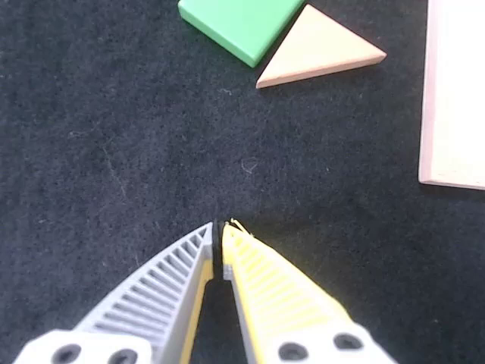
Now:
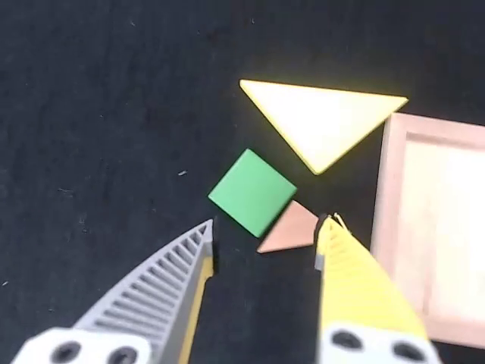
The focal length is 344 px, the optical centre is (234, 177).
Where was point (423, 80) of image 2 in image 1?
out of view
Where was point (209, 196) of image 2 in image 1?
[179, 7]
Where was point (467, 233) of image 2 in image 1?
out of view
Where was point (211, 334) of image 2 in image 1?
[197, 213]
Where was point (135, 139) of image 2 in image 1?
out of view
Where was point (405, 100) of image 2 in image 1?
out of view
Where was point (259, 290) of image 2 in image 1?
[263, 147]
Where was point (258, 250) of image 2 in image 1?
[258, 90]
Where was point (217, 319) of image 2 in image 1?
[205, 192]
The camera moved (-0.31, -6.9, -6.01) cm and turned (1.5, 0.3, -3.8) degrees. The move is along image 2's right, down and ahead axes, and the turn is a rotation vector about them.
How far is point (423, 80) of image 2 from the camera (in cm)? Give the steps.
Match in image 1: out of view, so can't triangulate
Depth by eye: about 20.0 cm
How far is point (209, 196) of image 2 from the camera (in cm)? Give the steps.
Match in image 1: (179, 7)
Lens distortion: small
Corrected for the turn = (179, 7) rotated by (-1.5, -0.3, 3.8) degrees = (189, 15)
Shift in y = 15 - 196 = -181 px
Pixels from centre = 15 - 177 = -162 px
Depth = (focal length * move down - pixels from centre * move ahead) / shift = (344 * (-6.9) - (-162) * (-6.01)) / (-181) = (-2373.6 - 973.62) / (-181) = -3347.22 / (-181) = 18.5 cm
